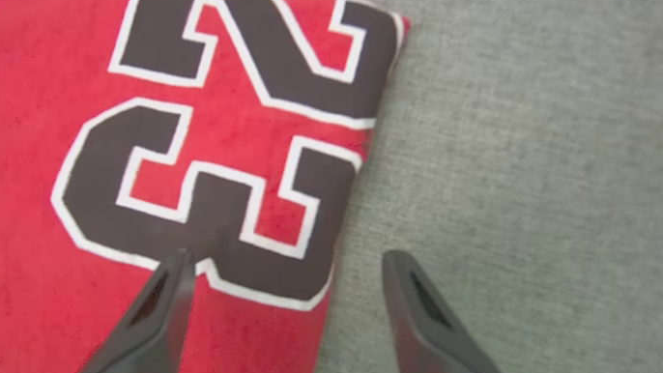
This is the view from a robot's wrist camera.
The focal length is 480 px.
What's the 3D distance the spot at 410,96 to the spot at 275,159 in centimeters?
4.7 centimeters.
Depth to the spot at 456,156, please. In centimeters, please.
14.3 centimeters.
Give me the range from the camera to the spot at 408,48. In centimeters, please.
14.9 centimeters.
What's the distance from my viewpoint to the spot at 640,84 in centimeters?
14.2 centimeters.
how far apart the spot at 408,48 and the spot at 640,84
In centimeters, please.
6.4 centimeters.
